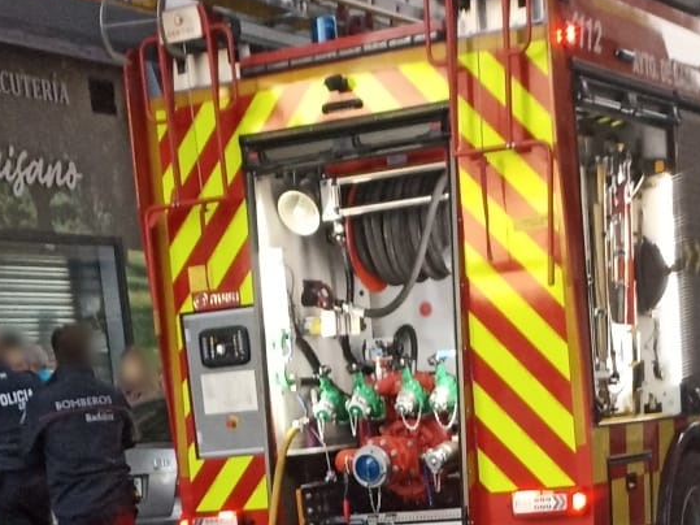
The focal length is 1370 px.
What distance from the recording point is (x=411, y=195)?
6672 millimetres

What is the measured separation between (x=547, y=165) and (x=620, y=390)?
1.31 m

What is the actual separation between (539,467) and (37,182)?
317 inches

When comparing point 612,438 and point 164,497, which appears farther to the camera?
point 164,497

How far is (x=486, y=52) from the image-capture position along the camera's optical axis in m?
5.97

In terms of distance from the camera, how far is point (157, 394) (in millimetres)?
8508

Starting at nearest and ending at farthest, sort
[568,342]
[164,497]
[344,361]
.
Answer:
[568,342] < [344,361] < [164,497]

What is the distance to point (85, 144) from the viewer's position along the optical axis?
44.0 ft

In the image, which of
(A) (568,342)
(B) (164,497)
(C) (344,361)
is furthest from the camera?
(B) (164,497)

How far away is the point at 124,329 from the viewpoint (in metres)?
13.9

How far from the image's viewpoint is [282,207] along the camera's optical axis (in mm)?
6778

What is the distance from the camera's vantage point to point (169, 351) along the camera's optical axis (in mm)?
6794

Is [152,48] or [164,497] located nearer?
[152,48]

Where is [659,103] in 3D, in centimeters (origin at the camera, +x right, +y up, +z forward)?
(152, 78, 673)

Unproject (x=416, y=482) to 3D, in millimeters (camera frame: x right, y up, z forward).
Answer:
(308, -1024, 6326)

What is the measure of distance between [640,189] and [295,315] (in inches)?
72.8

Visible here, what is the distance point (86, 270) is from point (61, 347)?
6.88 m

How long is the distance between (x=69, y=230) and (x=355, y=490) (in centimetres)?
723

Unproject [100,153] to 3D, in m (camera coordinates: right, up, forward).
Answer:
(-2.45, 1.06, 13.57)

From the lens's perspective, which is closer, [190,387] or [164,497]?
[190,387]

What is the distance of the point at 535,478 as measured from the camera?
587 centimetres

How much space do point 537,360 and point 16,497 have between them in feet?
10.1

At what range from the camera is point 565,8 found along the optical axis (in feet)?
19.5
